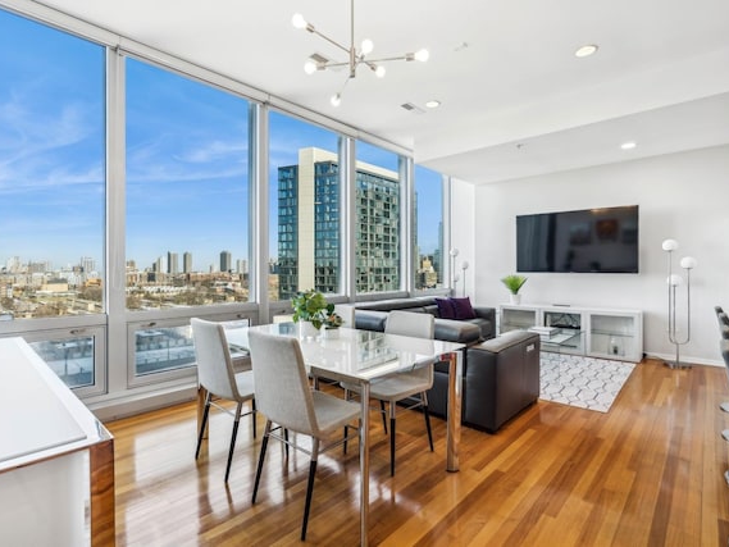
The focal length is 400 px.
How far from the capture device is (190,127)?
3.82m

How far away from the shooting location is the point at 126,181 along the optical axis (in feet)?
10.9

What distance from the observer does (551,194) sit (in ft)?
20.4

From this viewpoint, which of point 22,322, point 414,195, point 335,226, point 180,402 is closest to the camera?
point 22,322

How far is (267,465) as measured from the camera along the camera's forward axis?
2482mm

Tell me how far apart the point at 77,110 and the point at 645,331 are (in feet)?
22.1

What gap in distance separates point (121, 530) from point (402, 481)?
143 cm

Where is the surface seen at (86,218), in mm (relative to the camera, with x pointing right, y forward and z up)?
(-2222, 3159, 440)

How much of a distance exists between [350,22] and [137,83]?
1.90 m

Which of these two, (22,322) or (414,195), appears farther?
(414,195)

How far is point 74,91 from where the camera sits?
309 cm

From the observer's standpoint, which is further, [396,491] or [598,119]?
[598,119]

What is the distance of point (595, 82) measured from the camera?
158 inches

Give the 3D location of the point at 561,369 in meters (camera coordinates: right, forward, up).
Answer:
(2.32, 4.79, -1.13)

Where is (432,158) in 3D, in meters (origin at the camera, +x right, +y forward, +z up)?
(0.91, 5.41, 1.54)

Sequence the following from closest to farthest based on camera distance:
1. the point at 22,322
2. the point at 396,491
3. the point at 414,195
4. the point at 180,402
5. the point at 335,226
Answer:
1. the point at 396,491
2. the point at 22,322
3. the point at 180,402
4. the point at 335,226
5. the point at 414,195

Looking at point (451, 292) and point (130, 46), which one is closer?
point (130, 46)

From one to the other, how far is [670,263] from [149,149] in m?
6.18

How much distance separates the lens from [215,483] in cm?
226

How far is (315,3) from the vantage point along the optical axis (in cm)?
284

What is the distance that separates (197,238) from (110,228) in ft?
2.60

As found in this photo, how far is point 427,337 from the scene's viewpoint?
118 inches

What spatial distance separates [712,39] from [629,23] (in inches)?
31.0
